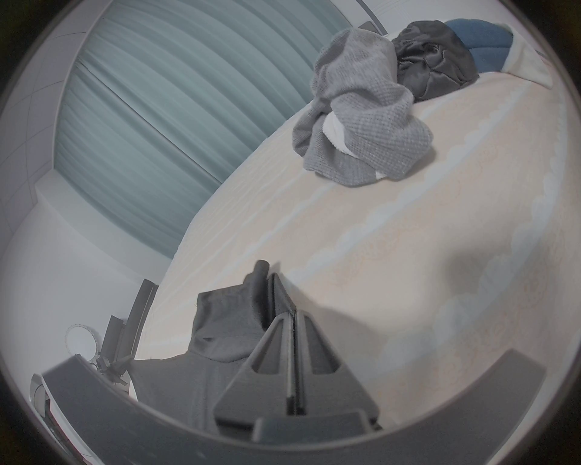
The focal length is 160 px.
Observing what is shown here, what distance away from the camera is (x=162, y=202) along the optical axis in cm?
135.2

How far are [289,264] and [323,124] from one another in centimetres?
15.9

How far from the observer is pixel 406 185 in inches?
3.94

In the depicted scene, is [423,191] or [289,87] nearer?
[423,191]

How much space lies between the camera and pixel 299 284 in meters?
0.120

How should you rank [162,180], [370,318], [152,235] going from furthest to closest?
[152,235] > [162,180] > [370,318]

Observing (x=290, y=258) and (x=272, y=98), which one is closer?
(x=290, y=258)

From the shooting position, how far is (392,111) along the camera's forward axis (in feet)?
0.265

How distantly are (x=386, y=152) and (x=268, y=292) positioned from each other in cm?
14.3

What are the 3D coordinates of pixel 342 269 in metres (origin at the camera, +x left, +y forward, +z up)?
(-0.036, 0.103, -0.025)

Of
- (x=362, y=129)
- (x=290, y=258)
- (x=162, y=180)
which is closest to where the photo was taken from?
(x=362, y=129)

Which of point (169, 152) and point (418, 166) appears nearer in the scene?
point (418, 166)

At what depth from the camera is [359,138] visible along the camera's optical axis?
10.6 centimetres

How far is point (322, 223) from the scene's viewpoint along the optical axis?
14.1 centimetres

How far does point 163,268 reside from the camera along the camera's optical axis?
1914 millimetres

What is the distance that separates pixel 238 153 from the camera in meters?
1.136

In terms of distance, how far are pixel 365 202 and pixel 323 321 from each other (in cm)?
9.5

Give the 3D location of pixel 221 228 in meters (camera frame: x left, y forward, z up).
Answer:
(0.168, 0.367, 0.010)

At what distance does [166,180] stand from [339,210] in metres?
1.673

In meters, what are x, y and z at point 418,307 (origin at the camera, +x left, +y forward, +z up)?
(-0.064, 0.061, -0.038)

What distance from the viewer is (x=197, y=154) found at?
3.580ft

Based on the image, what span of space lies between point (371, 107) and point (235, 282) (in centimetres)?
22.6

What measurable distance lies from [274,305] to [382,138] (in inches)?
5.89
